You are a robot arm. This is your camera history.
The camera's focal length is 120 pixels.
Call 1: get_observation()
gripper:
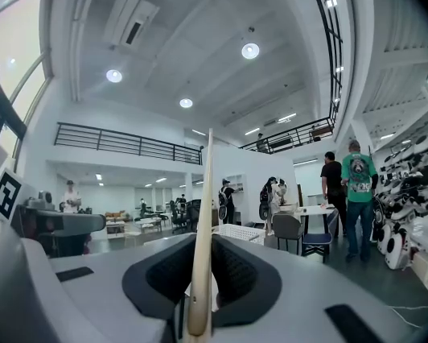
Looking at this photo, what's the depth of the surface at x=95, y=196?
Depth: 476cm.
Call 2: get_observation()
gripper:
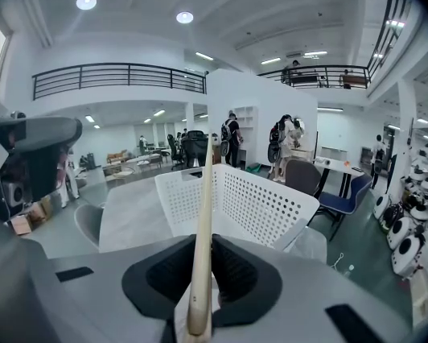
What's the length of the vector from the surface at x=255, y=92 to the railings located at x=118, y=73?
Around 384cm, point to point.
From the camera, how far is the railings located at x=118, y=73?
219cm or so.
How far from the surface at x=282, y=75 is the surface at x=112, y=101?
Estimated: 553cm.
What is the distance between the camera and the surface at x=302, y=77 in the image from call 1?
382cm or so.
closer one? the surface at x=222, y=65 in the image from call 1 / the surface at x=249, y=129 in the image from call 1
Closer: the surface at x=222, y=65 in the image from call 1
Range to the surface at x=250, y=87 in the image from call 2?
Estimated at 293cm.
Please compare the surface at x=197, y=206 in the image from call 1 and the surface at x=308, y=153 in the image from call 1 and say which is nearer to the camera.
The surface at x=197, y=206 in the image from call 1 sits closer.
